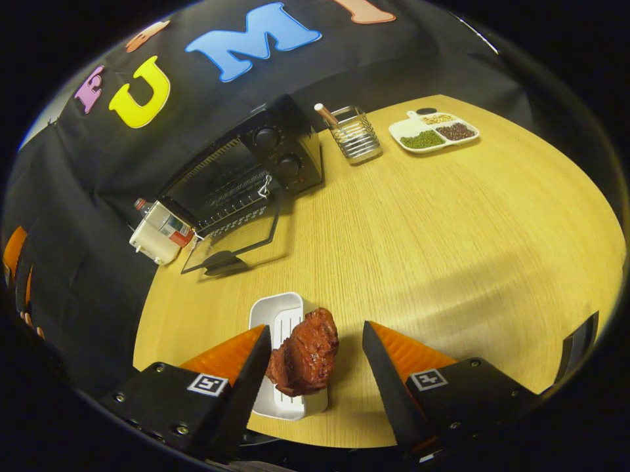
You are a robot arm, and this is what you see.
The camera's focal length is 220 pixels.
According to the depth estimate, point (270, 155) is 0.30 m from the camera.
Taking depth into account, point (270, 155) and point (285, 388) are 0.33 m apart.
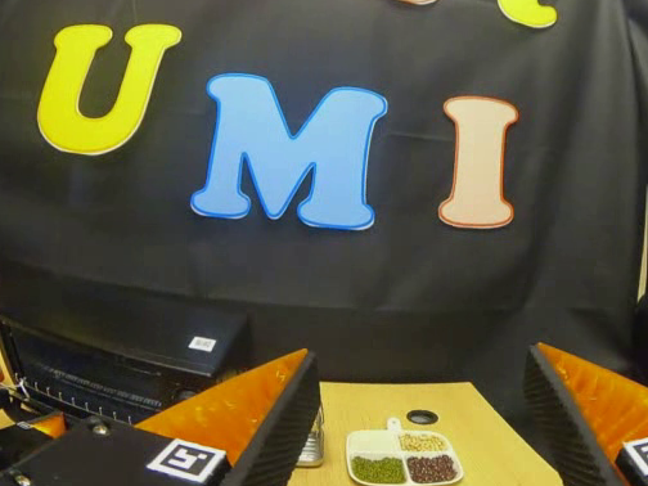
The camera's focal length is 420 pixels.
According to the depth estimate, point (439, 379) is 0.72 m from the camera.
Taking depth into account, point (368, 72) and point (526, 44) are 0.36 m apart.
